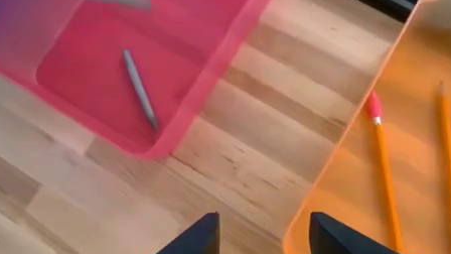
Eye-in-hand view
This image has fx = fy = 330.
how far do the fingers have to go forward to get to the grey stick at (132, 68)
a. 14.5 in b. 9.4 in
b.
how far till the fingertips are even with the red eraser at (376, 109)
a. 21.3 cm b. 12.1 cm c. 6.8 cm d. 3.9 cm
a.
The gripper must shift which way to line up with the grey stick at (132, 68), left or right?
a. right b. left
b.
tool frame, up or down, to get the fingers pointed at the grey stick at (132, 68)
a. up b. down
a.
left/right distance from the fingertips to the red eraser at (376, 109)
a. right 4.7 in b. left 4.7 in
a.
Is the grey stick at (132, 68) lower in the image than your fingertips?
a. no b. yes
a.
